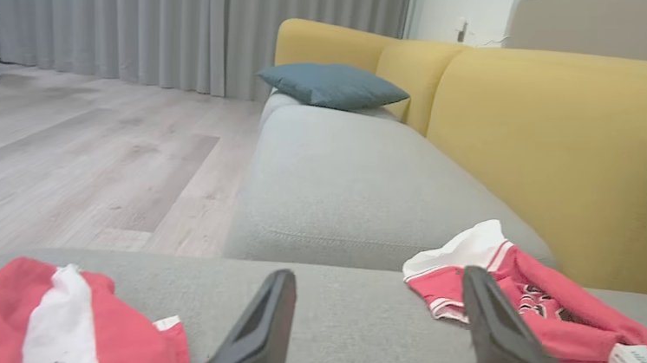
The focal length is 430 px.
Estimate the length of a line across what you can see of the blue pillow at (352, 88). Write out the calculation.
Real size ≈ 62.8 cm
Endpoints: (260, 77), (409, 95)
Size in the image = √((409 − 260)² + (95 − 77)²) = 150 px
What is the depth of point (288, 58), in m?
2.661
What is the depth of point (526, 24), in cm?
162.9
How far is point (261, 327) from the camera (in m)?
0.084
